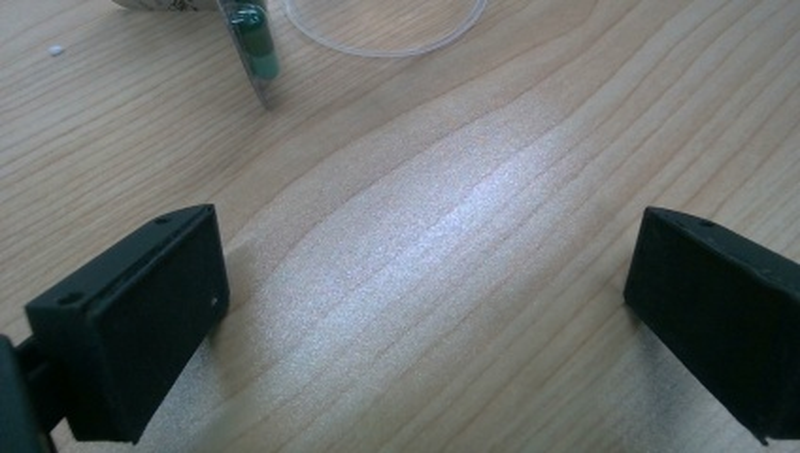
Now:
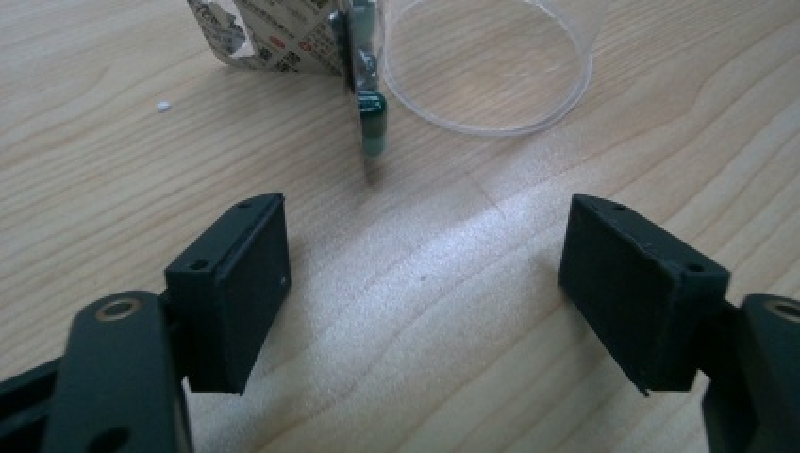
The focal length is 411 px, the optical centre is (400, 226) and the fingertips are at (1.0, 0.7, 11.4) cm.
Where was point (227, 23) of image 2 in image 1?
out of view
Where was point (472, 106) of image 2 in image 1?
[373, 31]
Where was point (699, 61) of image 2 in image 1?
out of view
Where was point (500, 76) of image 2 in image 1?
[401, 1]
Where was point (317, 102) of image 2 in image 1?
[217, 38]
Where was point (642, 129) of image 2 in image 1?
[539, 41]
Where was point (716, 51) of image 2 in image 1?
out of view
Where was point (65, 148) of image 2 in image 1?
out of view
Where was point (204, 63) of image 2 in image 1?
[100, 6]
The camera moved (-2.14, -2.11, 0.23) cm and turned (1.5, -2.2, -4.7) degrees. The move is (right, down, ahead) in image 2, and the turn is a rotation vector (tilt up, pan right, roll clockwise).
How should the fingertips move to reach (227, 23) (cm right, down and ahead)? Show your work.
Same point in image 1: out of view, so can't triangulate
Depth ≈ 12.1 cm
Right of the camera = (x - centre x) × depth / focal length = (227 - 400) × 12.1 / 411 = -5.1 cm
Down from the camera = (y - centre y) × depth / focal length = (23 - 226) × 12.1 / 411 = -6.0 cm
Offset = (right, down, depth) - fingertips = (-5.1, -6.0, 12.1) - (1.0, 0.7, 11.4) = (-6.1, -6.7, 0.7) cm
Would the fingertips close on that exact spot? no
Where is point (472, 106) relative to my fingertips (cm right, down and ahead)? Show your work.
Same point in image 1: (373, 31)
Lens distortion: small
Corrected for the turn = (373, 31) rotated by (-1.5, 2.2, 4.7) degrees = (404, 43)
Shift in x = 404 - 472 = -68 px
Pixels from centre = 404 - 400 = 4 px
Depth = (focal length × move right - pixels from centre × move ahead) / shift = (411 × (-2.14) - 4 × 0.23) / (-68) = (-879.54 - 0.92) / (-68) = -880.46 / (-68) = 12.9 cm
Right of the camera = (x - centre x) × depth / focal length = (472 - 400) × 12.9 / 411 = 2.3 cm
Down from the camera = (y - centre y) × depth / focal length = (106 - 226) × 12.9 / 411 = -3.8 cm
Offset = (right, down, depth) - fingertips = (2.3, -3.8, 12.9) - (1.0, 0.7, 11.4) = (1.3, -4.5, 1.5) cm
Would the fingertips close on that exact spot? no
